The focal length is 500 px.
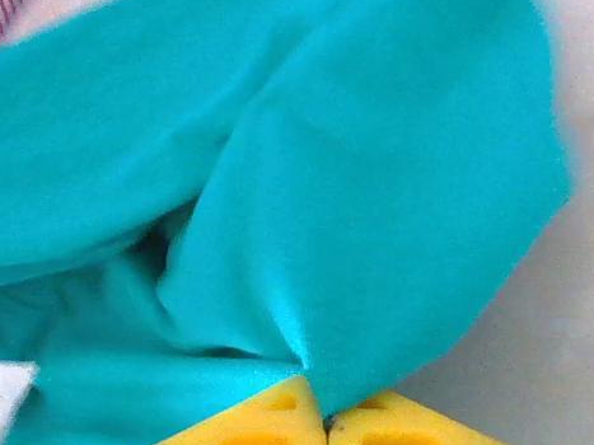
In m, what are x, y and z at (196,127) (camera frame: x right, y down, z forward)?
(-0.037, -0.035, 0.187)

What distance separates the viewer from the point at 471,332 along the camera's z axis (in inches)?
7.64

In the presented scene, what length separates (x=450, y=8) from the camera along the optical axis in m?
0.179

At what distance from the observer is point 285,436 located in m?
0.071

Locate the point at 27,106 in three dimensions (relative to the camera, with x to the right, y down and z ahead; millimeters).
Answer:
(-107, -46, 202)

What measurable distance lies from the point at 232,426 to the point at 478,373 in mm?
143

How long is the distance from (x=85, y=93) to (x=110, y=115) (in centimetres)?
1.4

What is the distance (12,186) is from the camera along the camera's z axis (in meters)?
0.196

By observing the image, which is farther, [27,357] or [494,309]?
[27,357]

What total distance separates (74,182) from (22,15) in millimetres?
365

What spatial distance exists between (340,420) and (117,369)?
0.155 meters

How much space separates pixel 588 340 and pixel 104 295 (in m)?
0.188

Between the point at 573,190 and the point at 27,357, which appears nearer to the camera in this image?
the point at 573,190

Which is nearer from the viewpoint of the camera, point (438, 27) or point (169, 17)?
point (438, 27)

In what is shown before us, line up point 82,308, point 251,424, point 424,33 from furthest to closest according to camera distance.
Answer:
1. point 82,308
2. point 424,33
3. point 251,424

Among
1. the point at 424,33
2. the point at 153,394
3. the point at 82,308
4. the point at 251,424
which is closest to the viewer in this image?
the point at 251,424

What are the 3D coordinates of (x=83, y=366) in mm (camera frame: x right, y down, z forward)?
(-89, 60, 213)

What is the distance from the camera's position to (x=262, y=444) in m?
0.072

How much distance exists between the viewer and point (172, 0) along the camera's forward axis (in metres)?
0.203

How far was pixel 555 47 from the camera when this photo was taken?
204mm

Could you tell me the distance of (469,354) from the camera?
0.193 meters

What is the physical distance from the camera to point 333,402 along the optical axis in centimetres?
7.9
